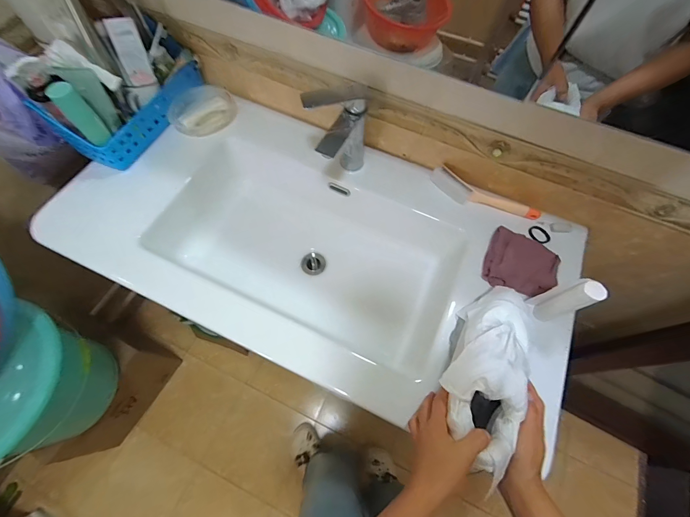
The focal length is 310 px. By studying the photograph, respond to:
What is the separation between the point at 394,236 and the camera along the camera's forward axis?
0.715m

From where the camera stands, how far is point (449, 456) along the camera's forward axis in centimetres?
35.7

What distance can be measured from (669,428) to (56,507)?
195.4cm

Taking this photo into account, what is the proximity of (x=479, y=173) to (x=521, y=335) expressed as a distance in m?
0.353

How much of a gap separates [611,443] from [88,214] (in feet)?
5.770

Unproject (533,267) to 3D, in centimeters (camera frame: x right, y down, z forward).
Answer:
(35.6, 1.8, 58.9)

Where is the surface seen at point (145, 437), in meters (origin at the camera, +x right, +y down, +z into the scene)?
(-0.746, 0.668, 1.170)

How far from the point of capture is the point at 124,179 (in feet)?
2.153

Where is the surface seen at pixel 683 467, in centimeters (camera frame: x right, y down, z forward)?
(120.7, 74.8, 111.5)

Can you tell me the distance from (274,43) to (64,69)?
0.362 m

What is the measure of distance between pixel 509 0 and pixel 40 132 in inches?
75.08

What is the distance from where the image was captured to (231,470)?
1.155 metres

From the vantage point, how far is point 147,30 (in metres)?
0.666

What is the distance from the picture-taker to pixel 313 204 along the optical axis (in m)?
0.746

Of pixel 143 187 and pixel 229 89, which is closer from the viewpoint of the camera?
pixel 143 187

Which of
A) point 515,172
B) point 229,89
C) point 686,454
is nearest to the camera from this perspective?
point 515,172

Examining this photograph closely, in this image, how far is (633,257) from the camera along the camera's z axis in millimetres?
653

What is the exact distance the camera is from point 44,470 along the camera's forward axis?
3.831 ft

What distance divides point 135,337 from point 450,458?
1297 mm

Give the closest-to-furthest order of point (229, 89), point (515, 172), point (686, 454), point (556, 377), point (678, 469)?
point (556, 377), point (515, 172), point (229, 89), point (686, 454), point (678, 469)

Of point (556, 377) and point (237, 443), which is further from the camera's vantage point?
point (237, 443)

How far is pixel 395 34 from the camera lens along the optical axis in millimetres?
1346
